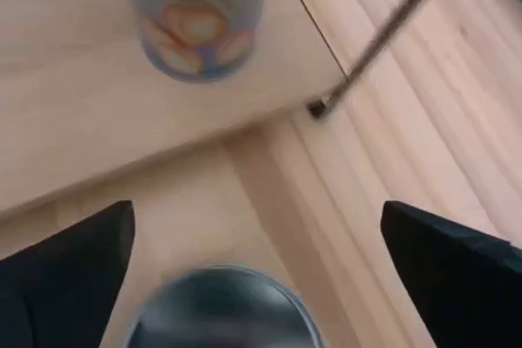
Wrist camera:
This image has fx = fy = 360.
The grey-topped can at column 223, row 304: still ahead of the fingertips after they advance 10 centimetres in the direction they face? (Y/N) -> N
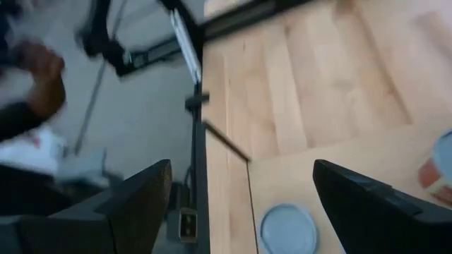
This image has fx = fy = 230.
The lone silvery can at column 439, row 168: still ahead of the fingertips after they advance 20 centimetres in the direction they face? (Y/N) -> N
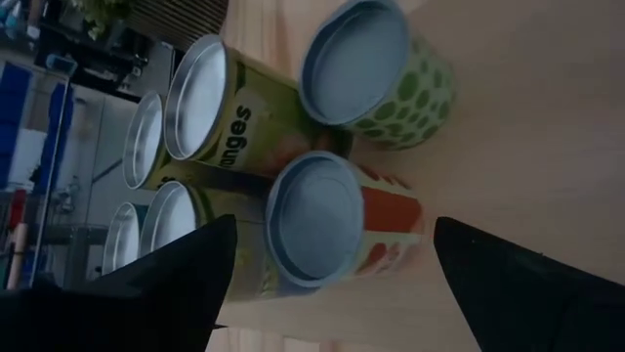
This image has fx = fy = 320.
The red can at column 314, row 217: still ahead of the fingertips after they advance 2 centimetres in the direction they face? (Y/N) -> Y
